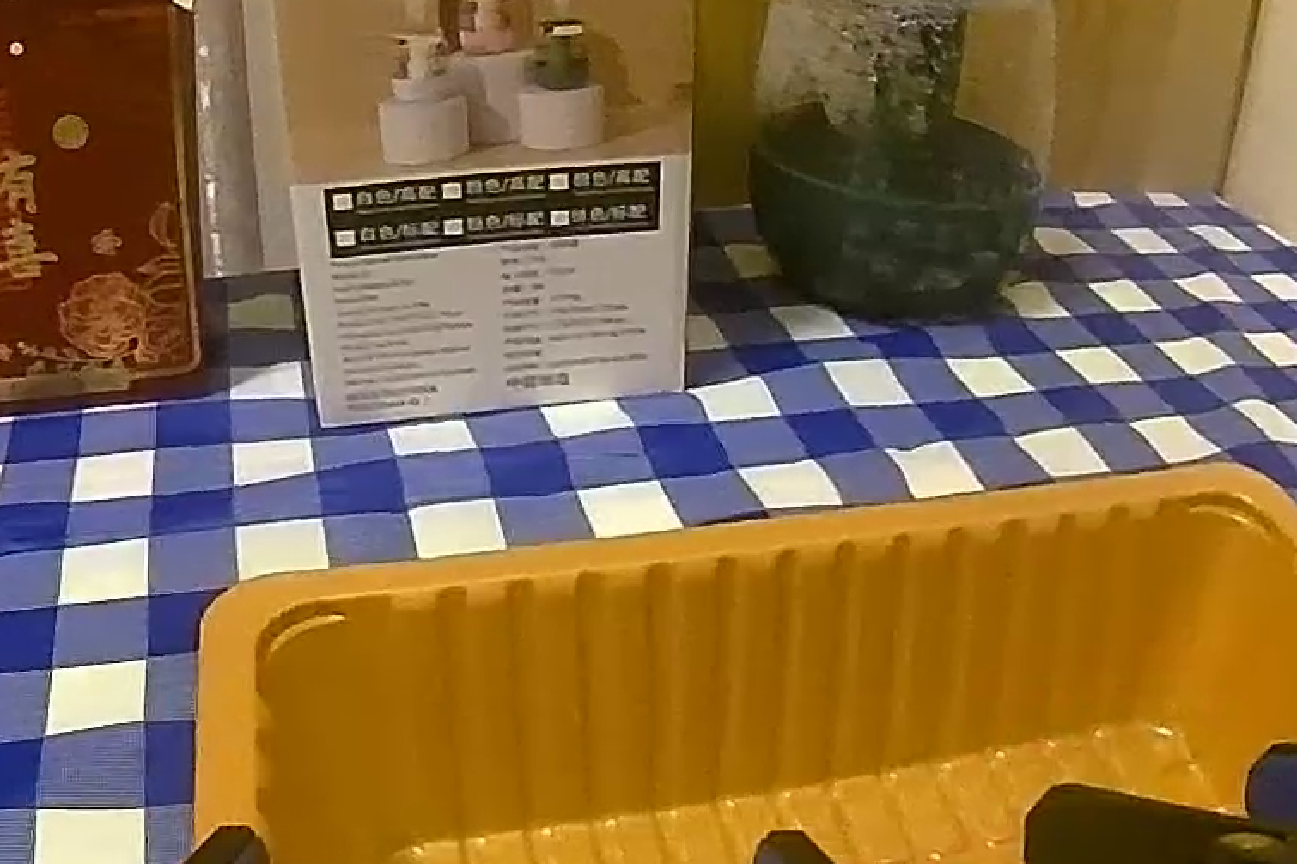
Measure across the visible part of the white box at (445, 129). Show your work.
Real span: about 13.1 cm
Edges: (286, 143), (690, 108)
Span in pixels = sqrt((690 - 286)^2 + (143 - 108)^2) = 406 px
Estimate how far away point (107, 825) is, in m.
0.299
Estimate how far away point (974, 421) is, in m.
0.452
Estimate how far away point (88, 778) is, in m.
0.311
